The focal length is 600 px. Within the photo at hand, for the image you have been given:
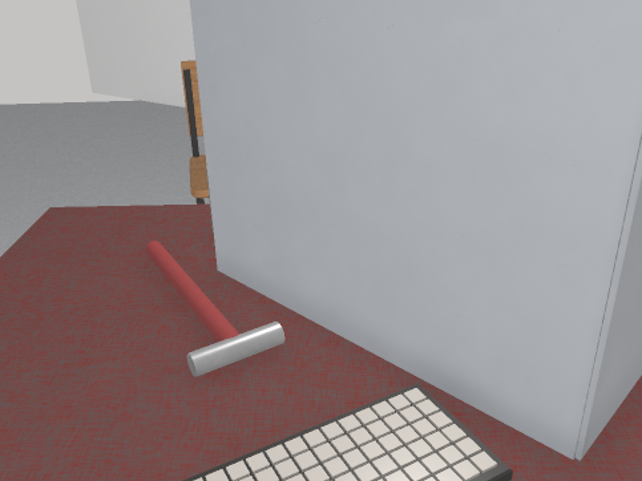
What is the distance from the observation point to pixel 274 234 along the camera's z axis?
748 mm

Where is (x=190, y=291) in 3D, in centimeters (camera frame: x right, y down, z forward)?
(-16.8, 6.6, 77.4)

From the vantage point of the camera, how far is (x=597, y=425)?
0.568 meters

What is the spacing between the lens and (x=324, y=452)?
0.545m

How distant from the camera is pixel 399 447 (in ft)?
1.810

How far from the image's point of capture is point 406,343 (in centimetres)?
65.4

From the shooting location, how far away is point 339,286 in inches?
27.41

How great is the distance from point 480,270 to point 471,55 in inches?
7.50

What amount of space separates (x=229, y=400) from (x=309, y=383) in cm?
8.6

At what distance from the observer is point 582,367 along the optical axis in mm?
517

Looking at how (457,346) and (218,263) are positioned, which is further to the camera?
(218,263)

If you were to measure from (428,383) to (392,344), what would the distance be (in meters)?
0.054

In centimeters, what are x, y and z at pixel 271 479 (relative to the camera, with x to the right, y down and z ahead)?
(-4.2, 20.2, 51.9)

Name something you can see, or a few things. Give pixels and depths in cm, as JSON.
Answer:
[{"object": "hammer", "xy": [213, 320], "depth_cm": 71.6}]

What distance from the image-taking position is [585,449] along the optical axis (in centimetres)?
56.0

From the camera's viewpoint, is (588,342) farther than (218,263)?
No

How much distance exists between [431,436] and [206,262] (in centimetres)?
45.3
